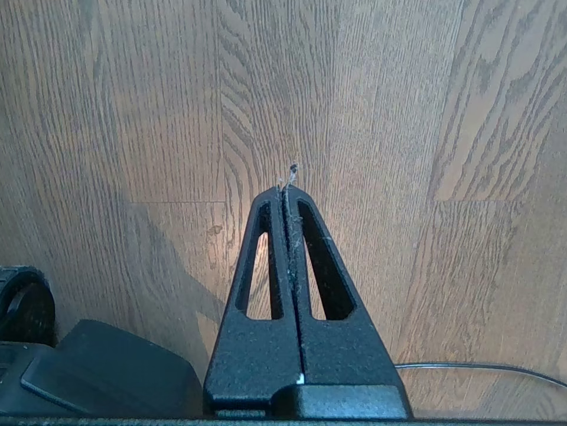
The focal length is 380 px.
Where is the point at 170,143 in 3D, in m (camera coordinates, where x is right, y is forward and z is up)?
(-0.136, 0.444, 0.082)

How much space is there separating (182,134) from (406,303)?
1.242 ft

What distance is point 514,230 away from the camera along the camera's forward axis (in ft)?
1.677

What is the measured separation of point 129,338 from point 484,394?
552mm

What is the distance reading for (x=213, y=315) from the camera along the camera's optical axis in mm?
547

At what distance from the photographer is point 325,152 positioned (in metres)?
0.456

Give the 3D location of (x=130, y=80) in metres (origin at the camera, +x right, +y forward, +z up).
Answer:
(-0.172, 0.413, 0.148)

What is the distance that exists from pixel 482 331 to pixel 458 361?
0.207 feet

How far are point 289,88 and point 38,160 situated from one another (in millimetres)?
316

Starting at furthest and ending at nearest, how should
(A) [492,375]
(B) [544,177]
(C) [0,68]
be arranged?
1. (A) [492,375]
2. (B) [544,177]
3. (C) [0,68]

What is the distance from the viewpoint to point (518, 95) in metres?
0.444

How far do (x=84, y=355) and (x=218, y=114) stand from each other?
323mm

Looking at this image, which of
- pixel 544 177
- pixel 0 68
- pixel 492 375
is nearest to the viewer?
pixel 0 68

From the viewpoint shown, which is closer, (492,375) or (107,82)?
(107,82)

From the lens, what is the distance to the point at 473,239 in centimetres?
51.1

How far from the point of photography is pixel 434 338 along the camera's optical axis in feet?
1.882

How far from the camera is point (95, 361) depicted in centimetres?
42.9

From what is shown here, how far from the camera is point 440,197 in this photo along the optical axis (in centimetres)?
48.6

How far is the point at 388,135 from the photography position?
1.481 ft

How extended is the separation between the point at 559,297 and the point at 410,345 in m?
0.211

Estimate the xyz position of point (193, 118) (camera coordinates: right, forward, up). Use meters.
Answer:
(-0.106, 0.433, 0.109)

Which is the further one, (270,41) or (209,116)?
(209,116)

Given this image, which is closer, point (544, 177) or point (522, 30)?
point (522, 30)
